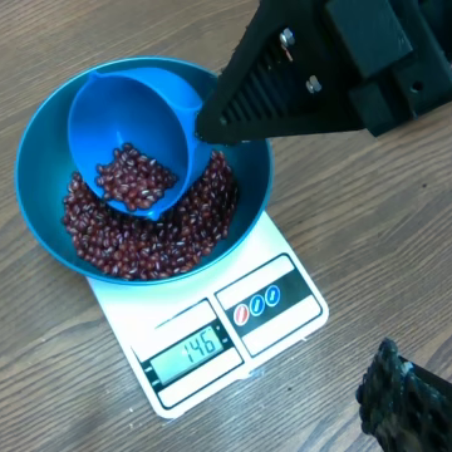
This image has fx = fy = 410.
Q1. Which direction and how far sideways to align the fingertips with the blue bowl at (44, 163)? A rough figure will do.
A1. Left 10 centimeters

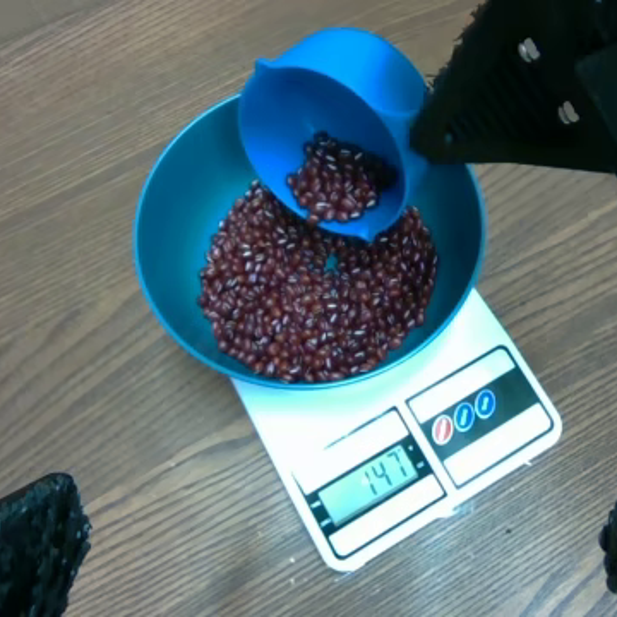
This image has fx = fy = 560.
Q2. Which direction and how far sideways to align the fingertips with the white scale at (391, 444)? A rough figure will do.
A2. Right 2 centimeters

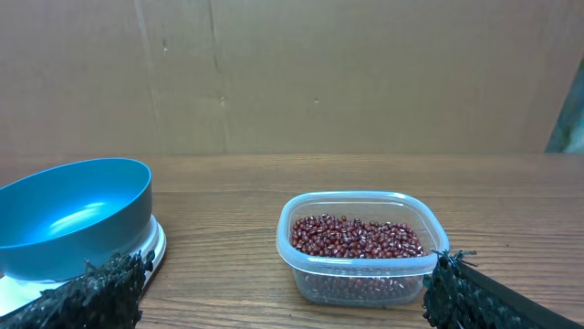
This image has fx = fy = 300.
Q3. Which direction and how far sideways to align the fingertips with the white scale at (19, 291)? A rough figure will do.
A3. Left 26 centimeters

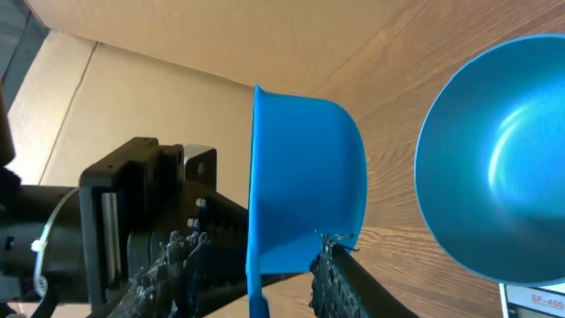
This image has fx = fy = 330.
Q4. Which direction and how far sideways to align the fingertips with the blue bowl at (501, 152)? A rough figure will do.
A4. Right 21 centimeters

